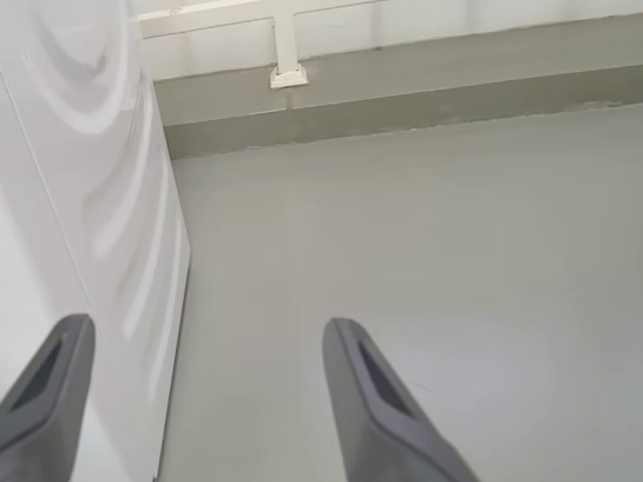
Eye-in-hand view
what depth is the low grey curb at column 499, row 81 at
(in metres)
Roughly 1.096 metres
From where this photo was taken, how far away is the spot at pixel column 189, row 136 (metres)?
Roughly 1.073 metres
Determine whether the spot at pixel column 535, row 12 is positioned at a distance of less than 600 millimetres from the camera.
Nope
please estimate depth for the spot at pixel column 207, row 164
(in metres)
Roughly 1.087 metres
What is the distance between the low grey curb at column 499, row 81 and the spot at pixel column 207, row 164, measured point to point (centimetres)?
Roughly 52.6 centimetres
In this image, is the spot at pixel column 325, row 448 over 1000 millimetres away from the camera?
Nope
